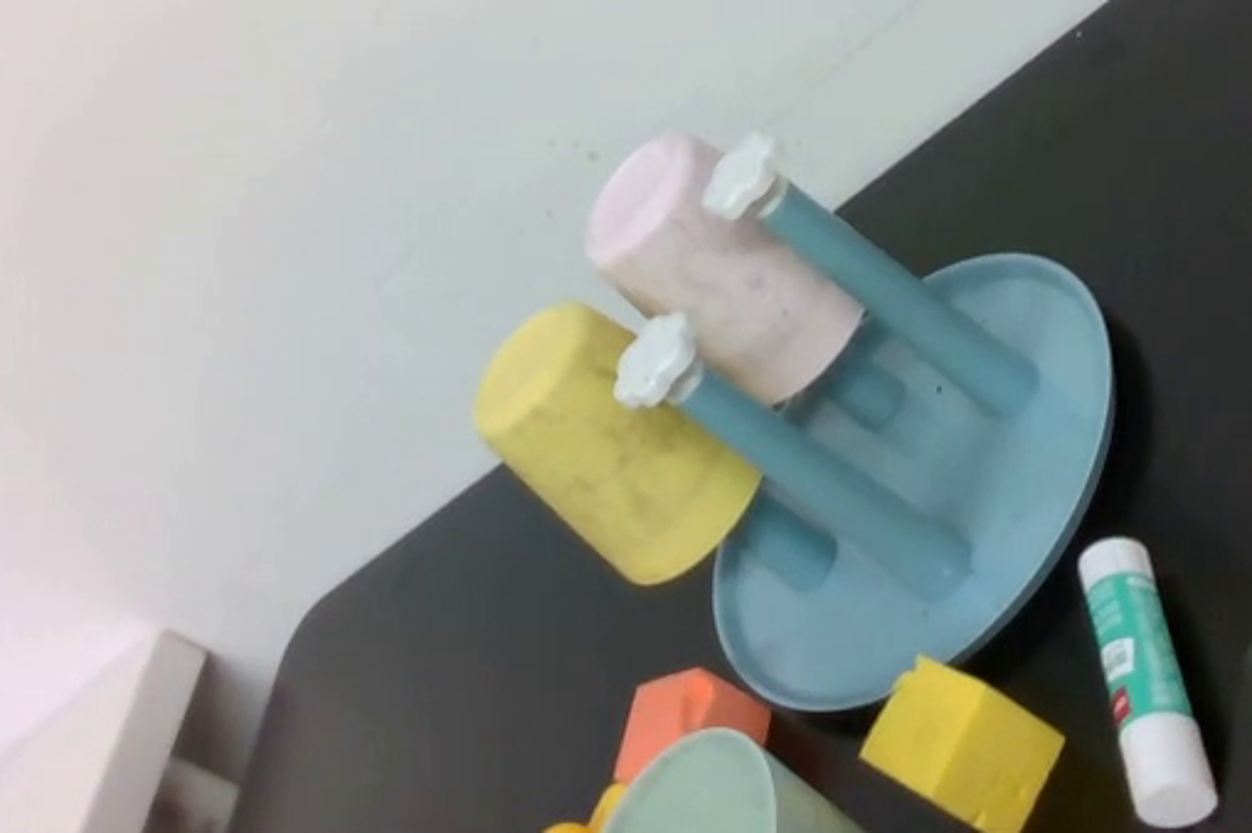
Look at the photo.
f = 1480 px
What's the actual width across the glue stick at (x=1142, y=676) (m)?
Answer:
0.017 m
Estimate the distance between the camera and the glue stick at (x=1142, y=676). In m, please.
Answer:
0.338 m
